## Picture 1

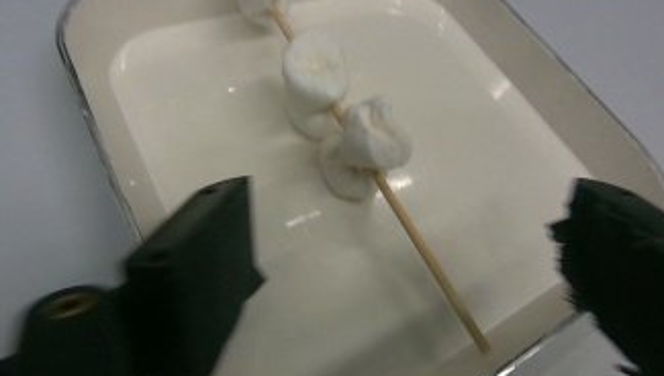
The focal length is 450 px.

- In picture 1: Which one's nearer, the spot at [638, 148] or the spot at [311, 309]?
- the spot at [311, 309]
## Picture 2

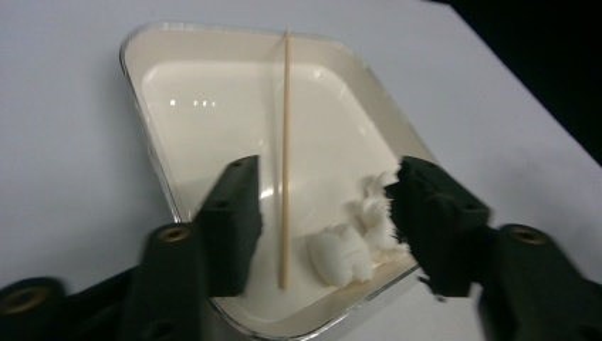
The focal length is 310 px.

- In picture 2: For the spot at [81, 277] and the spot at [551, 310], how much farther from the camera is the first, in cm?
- It's 5.0 centimetres farther away.
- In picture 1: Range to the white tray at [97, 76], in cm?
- 13.3 centimetres, roughly.
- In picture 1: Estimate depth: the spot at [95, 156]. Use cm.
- 12.8 centimetres from the camera.
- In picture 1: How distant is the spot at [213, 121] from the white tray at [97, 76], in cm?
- Looks like 3.4 centimetres.
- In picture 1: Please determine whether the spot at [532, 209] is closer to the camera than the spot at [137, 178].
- Nope.
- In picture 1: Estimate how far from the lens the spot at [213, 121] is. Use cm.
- The camera is 13.9 centimetres from the spot at [213, 121].
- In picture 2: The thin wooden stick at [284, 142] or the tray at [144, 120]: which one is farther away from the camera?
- The thin wooden stick is deeper.
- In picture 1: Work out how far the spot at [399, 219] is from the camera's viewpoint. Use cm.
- Close to 11.8 centimetres.
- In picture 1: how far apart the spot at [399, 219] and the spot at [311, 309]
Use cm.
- 3.3 centimetres
